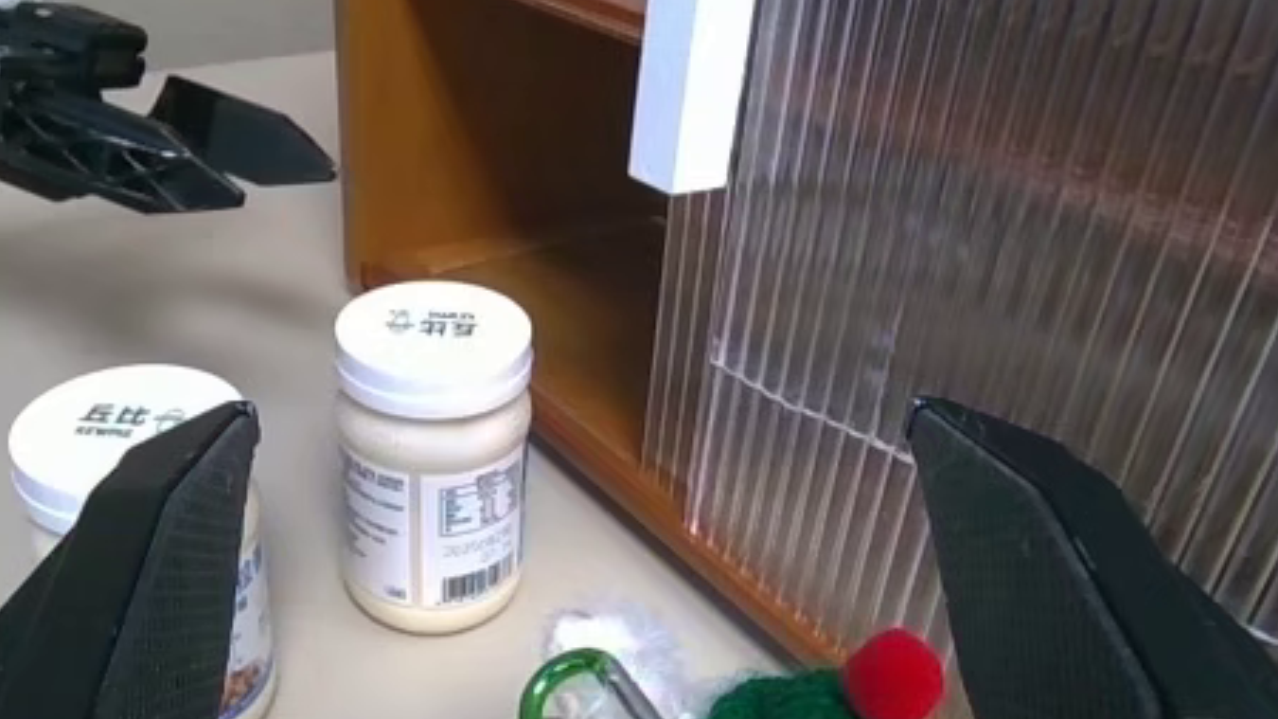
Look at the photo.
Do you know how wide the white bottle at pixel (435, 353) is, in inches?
2.0 inches
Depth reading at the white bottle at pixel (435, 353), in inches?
12.0 inches
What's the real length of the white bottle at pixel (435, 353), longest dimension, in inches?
4.0 inches
